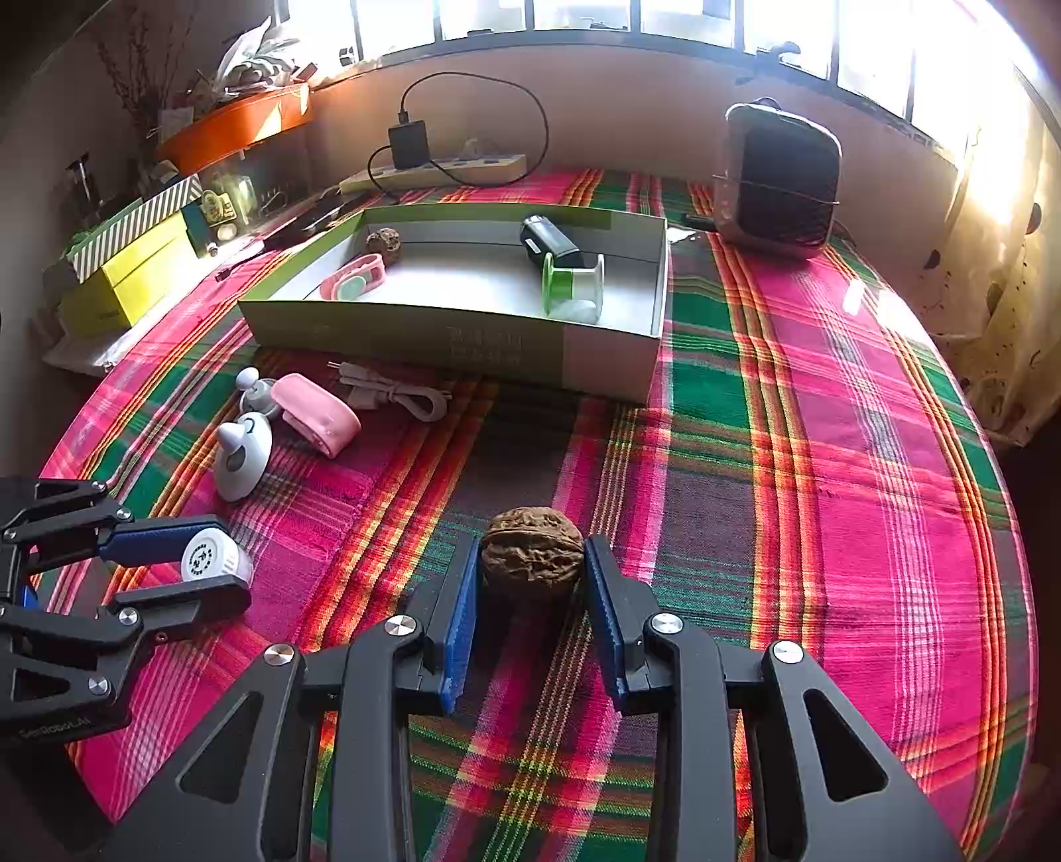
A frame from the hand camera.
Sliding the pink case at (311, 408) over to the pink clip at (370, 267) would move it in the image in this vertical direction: up.
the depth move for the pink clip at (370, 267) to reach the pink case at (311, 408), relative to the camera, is closer
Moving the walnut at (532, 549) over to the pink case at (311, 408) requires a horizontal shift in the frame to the left.
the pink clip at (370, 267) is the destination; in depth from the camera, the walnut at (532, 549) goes farther
